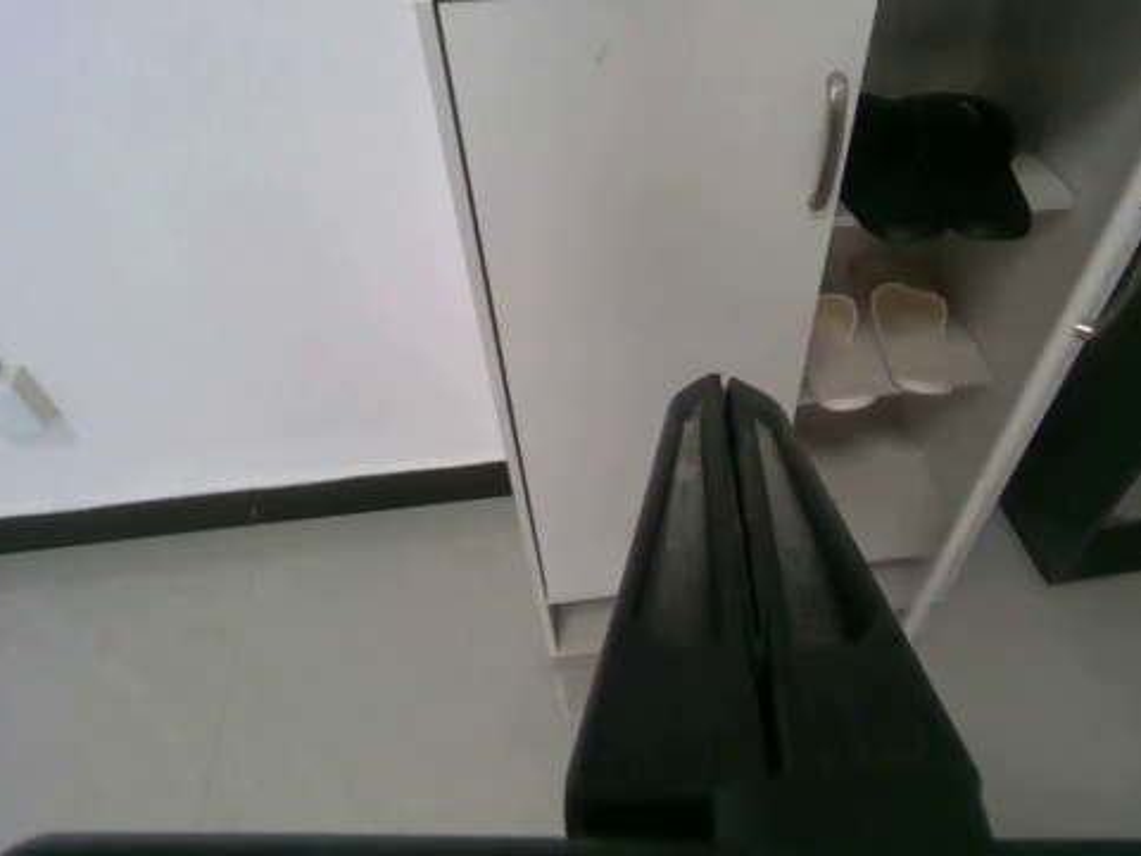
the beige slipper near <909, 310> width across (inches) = 3.3
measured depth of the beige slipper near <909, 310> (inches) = 38.2
